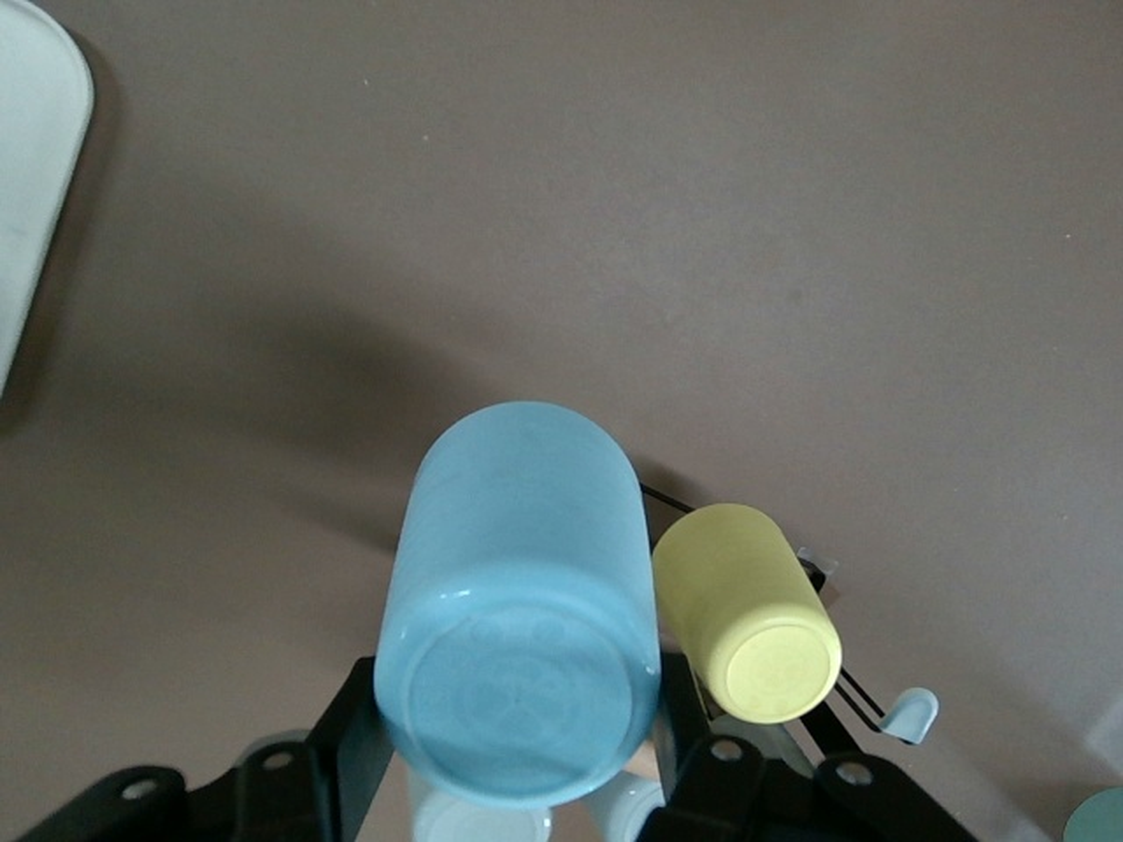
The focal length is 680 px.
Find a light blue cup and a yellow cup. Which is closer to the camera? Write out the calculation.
Light blue cup: pixel (518, 588), depth ≈ 13.7 cm
Yellow cup: pixel (744, 611), depth ≈ 27.9 cm
Comparison: 13.7 < 27.9
Answer: light blue cup
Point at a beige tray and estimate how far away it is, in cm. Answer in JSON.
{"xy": [35, 174], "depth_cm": 33.3}
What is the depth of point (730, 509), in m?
0.342
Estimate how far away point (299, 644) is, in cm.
41.9
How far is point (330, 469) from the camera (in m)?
0.393
